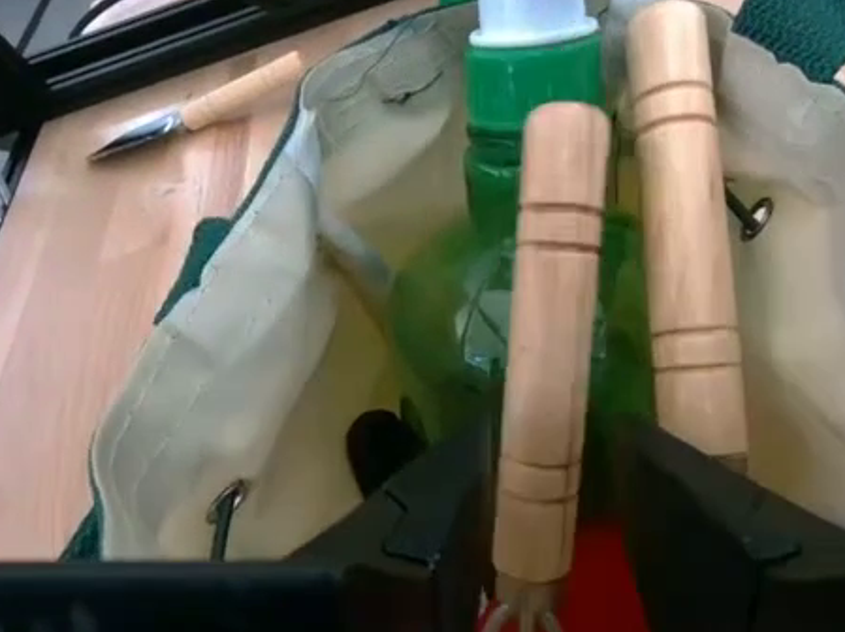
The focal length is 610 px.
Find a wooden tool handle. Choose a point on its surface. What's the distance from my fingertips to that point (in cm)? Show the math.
Where the fingertips would meet: pixel (548, 436), depth ≈ 10.9 cm
Wooden tool handle: pixel (687, 256), depth ≈ 11.4 cm
Forward = object depth - fingertip depth = 11.4 - 10.9 = 0.5 cm
Right of the fingertips ≈ 2.7 cm
Down from the fingertips ≈ -3.3 cm
Total distance = √(forward² + right² + down²) = √(0.5² + 2.7² + (-3.3)²) = 4.3 cm
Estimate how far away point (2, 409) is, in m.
0.313
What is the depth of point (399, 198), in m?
0.154
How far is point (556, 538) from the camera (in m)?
0.102
